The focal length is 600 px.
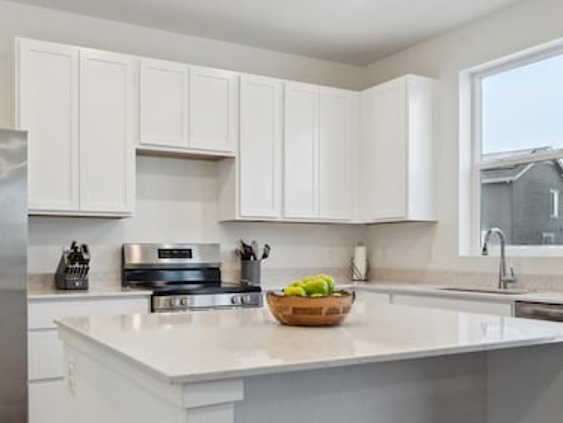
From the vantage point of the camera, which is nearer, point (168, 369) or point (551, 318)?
point (168, 369)

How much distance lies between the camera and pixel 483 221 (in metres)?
4.40

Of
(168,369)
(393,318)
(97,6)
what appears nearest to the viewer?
(168,369)

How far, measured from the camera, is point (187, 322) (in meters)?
1.98

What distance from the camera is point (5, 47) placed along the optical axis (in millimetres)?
3680

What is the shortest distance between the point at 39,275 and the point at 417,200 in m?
2.69

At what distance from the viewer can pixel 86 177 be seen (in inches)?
142

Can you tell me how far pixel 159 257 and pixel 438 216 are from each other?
2.07 m

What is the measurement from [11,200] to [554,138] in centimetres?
322

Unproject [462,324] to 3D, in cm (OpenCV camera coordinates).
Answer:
(59, 37, 202)

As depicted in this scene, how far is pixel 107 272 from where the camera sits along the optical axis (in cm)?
394

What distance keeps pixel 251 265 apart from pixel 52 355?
64.4 inches

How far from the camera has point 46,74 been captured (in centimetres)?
348

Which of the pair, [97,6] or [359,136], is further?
[359,136]

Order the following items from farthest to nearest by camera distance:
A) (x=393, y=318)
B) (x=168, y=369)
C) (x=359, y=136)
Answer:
(x=359, y=136) → (x=393, y=318) → (x=168, y=369)

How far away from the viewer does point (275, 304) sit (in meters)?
1.94

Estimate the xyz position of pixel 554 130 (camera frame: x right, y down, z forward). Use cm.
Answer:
(166, -49, 392)

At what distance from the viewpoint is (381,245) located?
5.04 meters

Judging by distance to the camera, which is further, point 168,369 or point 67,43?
point 67,43

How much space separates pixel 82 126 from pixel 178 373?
2.76 m

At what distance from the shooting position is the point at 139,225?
4117 millimetres

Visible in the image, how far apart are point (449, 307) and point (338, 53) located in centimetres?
230

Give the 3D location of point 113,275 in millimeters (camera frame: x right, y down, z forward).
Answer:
(-1147, 439, 3966)
